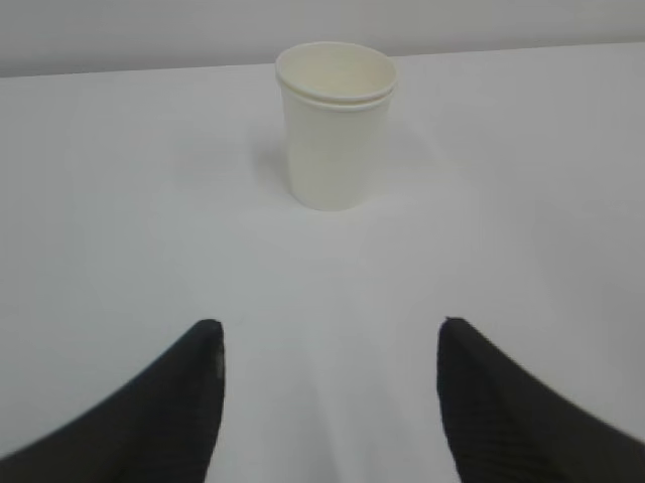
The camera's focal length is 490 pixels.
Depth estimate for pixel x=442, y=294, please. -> 10.8 in
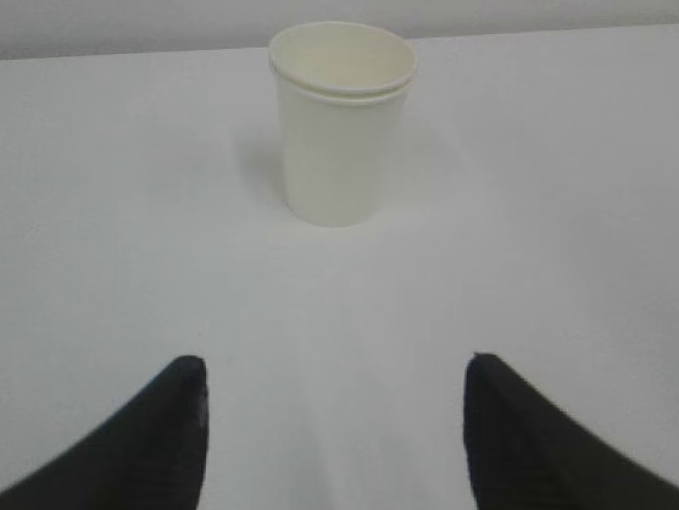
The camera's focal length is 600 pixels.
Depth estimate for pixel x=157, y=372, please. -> 9.7 in
